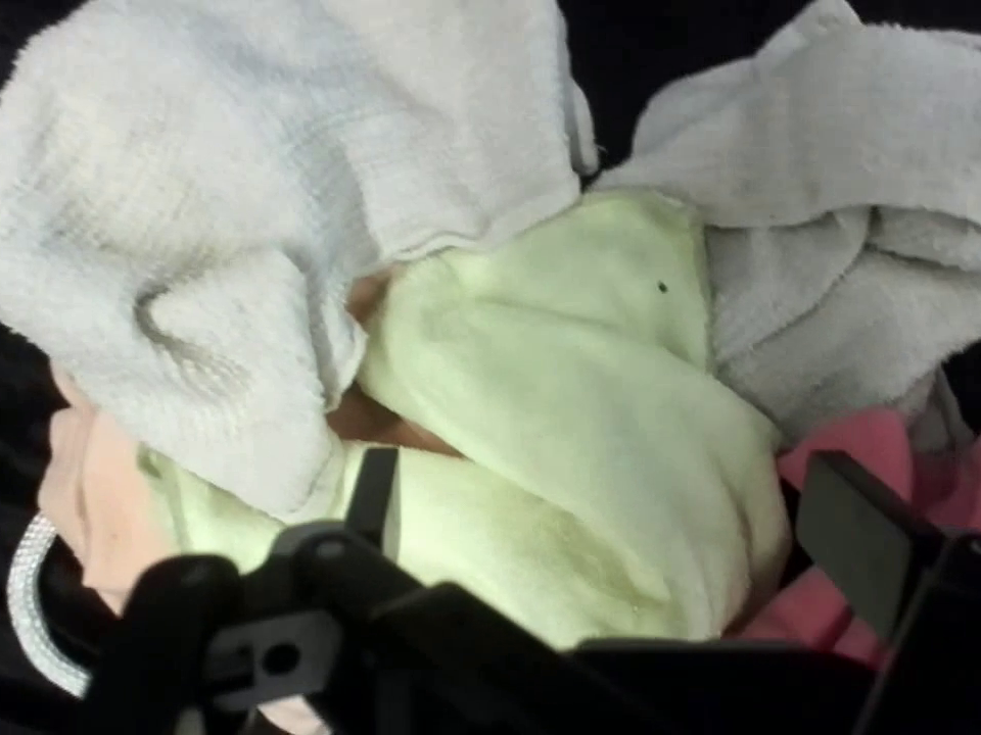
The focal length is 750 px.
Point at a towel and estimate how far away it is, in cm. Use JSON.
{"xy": [860, 149], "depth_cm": 24.2}
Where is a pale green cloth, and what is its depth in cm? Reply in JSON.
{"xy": [602, 519], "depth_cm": 26.8}
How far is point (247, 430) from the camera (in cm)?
26.9
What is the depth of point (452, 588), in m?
0.098
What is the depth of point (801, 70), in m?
0.268
